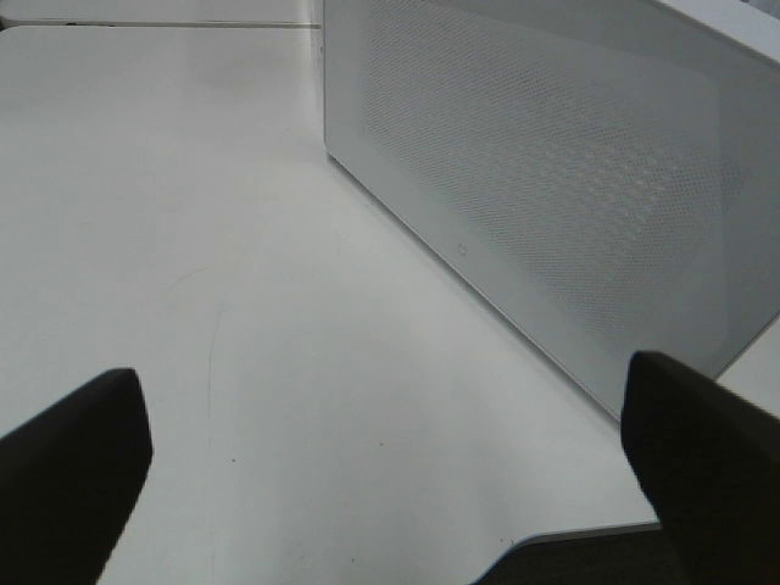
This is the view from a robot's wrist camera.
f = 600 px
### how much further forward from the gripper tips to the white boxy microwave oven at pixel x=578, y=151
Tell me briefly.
8.2in.

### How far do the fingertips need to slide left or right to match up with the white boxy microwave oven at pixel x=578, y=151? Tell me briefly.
Should be 4.0in right.

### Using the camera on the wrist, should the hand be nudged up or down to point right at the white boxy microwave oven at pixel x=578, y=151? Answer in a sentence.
That's a move up.

